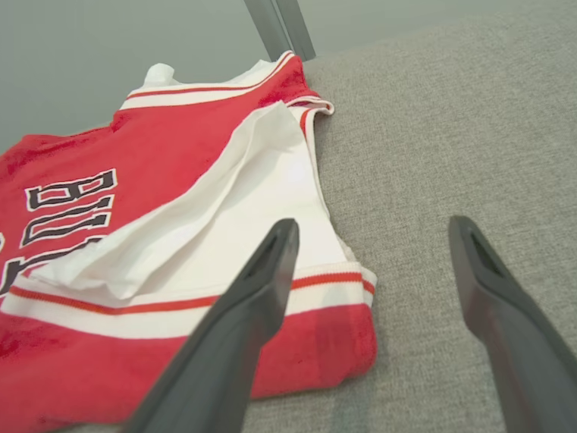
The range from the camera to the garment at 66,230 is 24.1 centimeters.
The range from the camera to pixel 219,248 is 17.8 centimeters.
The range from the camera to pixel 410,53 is 27.2 centimeters.
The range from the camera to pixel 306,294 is 13.3 centimeters.
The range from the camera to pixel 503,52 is 22.6 centimeters.
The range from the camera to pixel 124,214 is 23.4 centimeters.
